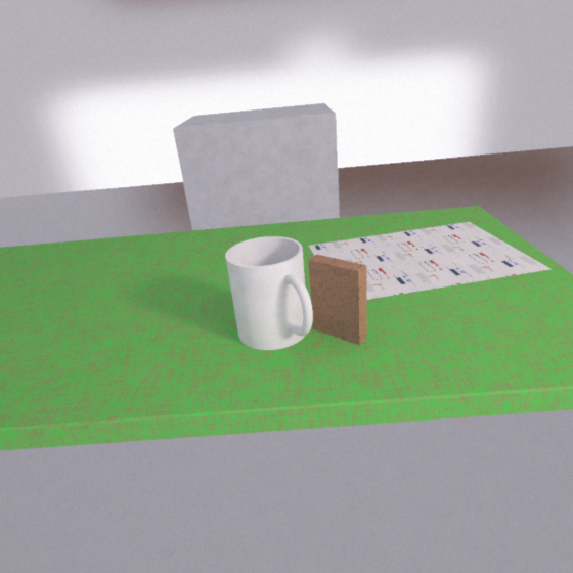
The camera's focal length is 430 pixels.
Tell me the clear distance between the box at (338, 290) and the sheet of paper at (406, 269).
5.4 cm.
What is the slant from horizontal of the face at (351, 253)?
0°.
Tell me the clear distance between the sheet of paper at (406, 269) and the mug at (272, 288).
6.0 cm.
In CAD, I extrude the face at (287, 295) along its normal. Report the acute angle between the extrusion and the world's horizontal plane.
0°.
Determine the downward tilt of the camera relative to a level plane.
27°.
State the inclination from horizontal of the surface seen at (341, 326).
90°.
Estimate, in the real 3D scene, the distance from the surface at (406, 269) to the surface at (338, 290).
21.0 cm.
